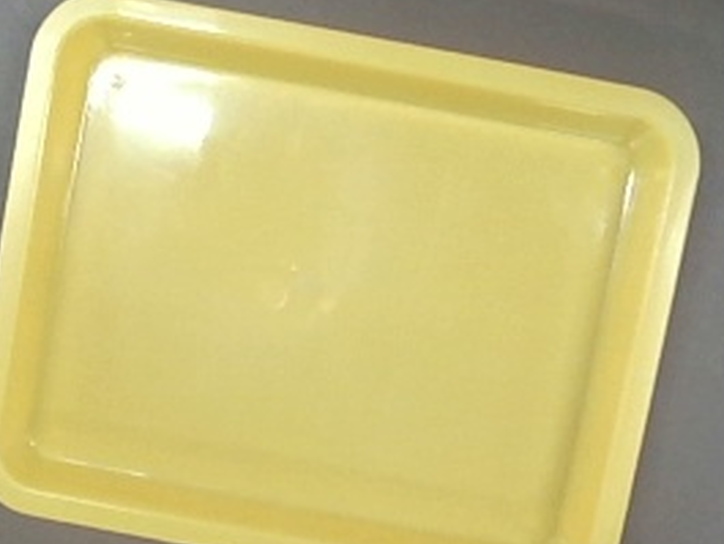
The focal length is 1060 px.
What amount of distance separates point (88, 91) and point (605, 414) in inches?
12.40

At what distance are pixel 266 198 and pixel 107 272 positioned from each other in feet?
0.300

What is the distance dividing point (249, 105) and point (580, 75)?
0.171m

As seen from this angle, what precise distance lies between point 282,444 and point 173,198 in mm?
141

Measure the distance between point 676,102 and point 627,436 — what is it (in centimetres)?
17.3

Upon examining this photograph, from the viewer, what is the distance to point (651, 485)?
1.846 ft

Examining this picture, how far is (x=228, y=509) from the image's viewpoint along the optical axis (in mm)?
544

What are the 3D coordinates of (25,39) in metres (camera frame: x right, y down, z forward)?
(-0.175, -0.120, 0.549)

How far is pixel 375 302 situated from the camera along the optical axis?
1.827 feet

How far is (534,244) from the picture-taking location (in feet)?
1.841

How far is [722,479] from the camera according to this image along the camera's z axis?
1.852ft

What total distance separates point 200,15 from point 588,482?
1.015 feet

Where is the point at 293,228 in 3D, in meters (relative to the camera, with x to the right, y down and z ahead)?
(-0.036, -0.022, 0.554)

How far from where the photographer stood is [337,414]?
55.6 cm

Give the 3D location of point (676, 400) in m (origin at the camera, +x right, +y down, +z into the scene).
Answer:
(0.164, 0.068, 0.563)

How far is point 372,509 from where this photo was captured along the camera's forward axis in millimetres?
557

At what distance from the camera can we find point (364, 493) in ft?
1.827

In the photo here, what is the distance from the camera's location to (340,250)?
0.556 m
